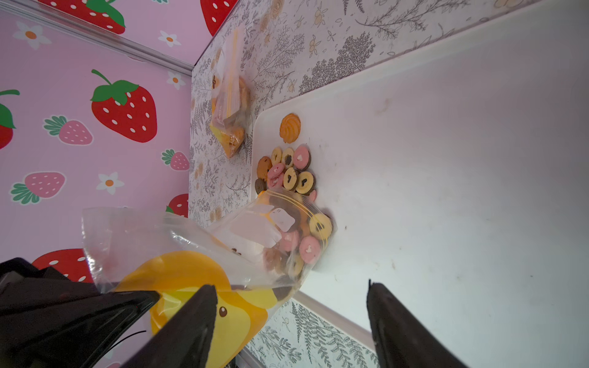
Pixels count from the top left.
To point right at the white tray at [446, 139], I need to shift 13.3 cm to the right and 3.8 cm up.
The gap between the jaw tips and the ziploc bag at [168, 262] is about 9.3 cm.
